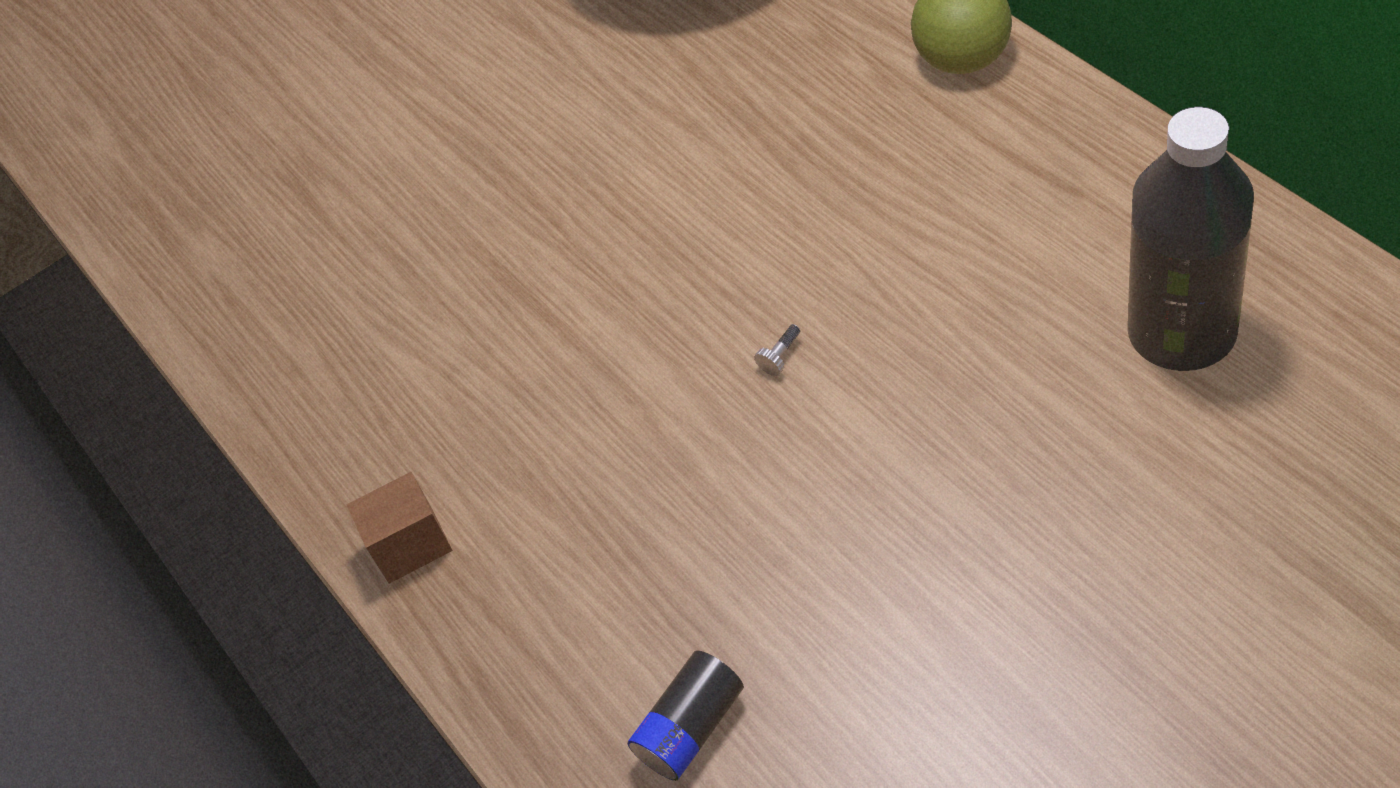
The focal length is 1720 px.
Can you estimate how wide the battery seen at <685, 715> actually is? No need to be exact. 3cm
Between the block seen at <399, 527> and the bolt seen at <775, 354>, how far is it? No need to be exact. 25cm
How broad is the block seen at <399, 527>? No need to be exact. 4cm
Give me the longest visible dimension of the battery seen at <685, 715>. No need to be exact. 7cm
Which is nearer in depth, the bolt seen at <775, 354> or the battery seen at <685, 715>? The battery
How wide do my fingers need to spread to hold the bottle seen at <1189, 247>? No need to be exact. 6cm
